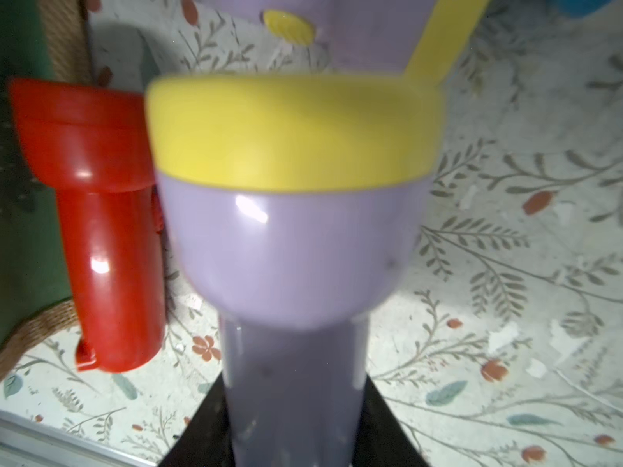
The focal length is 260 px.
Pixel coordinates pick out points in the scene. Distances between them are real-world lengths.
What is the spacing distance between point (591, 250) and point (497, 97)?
0.238ft

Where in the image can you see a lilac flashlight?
(295,242)

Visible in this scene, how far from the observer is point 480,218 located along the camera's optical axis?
4.56 inches

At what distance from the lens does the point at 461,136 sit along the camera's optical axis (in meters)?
0.11

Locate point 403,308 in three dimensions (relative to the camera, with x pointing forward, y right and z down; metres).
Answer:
(0.132, 0.044, 0.034)

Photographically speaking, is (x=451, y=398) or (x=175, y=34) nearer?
(x=175, y=34)

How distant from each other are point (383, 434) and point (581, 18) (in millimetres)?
138

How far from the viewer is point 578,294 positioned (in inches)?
4.79

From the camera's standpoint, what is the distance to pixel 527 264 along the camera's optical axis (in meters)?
0.12

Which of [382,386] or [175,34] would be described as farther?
[382,386]

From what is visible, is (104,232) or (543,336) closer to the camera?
(104,232)

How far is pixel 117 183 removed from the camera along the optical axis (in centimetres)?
8.8

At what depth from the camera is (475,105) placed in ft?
0.34

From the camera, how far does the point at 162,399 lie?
16.9 centimetres

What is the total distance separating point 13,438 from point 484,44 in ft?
1.30

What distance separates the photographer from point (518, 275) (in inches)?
4.79

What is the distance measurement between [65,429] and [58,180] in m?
0.22

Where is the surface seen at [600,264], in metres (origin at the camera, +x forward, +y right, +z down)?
(0.117, 0.120, 0.012)
